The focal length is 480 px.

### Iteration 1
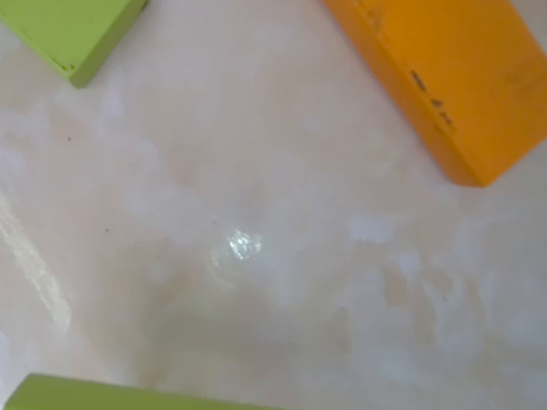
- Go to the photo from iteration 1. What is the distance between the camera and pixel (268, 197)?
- 13.0 cm

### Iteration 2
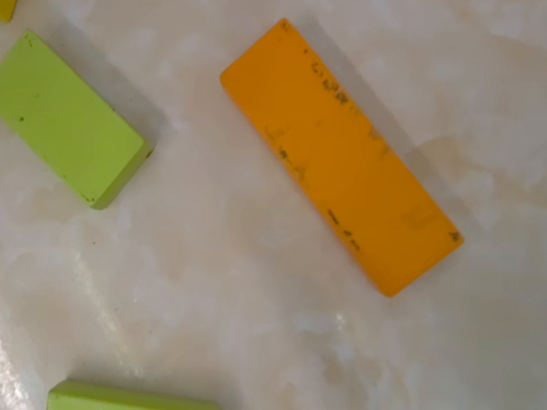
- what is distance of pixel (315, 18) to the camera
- 17.8 cm
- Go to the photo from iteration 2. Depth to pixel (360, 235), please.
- 15.8 cm

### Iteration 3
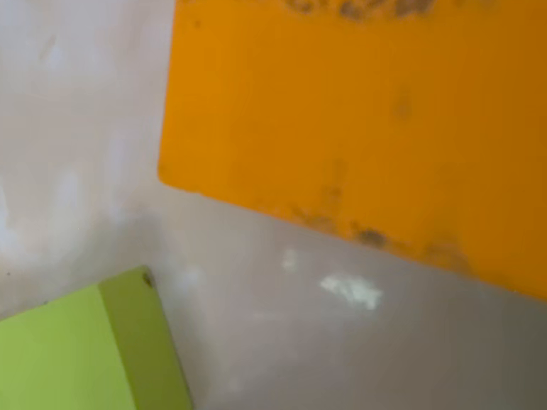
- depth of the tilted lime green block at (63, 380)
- 8.4 cm
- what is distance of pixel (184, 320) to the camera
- 9.0 cm

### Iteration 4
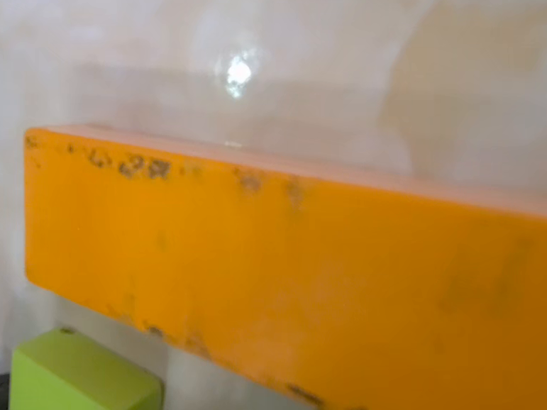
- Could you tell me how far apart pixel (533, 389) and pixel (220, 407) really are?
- 5.1 cm
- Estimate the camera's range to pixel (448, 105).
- 6.8 cm
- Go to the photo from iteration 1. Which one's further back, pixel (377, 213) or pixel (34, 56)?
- pixel (377, 213)
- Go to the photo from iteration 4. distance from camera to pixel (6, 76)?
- 10.2 cm
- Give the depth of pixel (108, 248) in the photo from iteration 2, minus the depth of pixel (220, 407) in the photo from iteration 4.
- 8.2 cm
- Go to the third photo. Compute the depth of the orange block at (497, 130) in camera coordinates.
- 5.5 cm
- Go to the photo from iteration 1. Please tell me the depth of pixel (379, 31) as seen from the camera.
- 12.0 cm
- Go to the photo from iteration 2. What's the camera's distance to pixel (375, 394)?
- 16.8 cm
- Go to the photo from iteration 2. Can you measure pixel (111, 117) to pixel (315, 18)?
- 7.9 cm
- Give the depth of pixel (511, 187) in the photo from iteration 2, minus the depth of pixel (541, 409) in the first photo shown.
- 2.5 cm
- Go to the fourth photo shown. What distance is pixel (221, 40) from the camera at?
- 8.0 cm
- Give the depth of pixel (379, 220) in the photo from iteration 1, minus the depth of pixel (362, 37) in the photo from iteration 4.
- 6.6 cm
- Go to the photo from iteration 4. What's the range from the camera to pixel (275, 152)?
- 7.8 cm
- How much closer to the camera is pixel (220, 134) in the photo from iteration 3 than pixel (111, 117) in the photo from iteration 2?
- 9.2 cm
